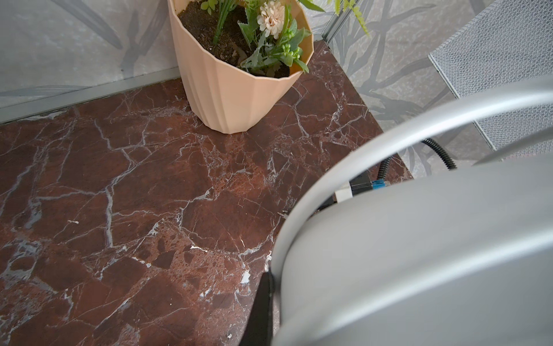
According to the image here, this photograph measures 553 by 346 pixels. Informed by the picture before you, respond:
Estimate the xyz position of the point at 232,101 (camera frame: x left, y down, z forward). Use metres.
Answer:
(0.060, -0.094, 0.273)

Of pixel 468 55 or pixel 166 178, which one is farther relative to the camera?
pixel 468 55

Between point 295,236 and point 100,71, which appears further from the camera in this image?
point 100,71

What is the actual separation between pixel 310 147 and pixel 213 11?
308mm

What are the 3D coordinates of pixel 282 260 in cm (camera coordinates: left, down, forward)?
(-0.3, 3.5, 8.4)

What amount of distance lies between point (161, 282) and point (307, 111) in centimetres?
44.9

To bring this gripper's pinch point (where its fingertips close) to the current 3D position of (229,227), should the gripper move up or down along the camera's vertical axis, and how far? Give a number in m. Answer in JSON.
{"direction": "down", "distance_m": 0.040}

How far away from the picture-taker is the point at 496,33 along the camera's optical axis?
40.8 cm

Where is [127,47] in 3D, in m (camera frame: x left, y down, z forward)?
(0.249, -0.196, 0.325)

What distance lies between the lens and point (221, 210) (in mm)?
349

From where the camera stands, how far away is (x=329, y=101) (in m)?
0.552

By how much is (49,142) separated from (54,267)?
163 mm

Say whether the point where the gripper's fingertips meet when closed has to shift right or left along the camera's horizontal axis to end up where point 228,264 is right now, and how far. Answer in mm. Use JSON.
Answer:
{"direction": "left", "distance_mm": 78}

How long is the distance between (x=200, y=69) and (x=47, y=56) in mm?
233

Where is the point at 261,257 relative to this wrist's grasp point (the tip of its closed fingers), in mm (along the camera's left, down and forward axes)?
(25, 93, 259)

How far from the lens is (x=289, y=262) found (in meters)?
0.076

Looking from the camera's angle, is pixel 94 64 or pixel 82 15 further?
pixel 94 64

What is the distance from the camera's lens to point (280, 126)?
456 millimetres

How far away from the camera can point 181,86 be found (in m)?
0.387

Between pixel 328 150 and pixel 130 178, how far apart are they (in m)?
0.415

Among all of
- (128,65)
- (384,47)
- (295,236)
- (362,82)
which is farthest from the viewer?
(362,82)

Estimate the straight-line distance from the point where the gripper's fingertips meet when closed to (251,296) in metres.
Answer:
0.279

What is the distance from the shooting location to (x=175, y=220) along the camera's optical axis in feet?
1.035

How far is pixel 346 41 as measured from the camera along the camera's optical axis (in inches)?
25.59

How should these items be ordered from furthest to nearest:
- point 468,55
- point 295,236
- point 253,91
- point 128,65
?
1. point 468,55
2. point 128,65
3. point 253,91
4. point 295,236

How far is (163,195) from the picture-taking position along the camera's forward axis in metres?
0.319

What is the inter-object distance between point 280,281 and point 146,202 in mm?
302
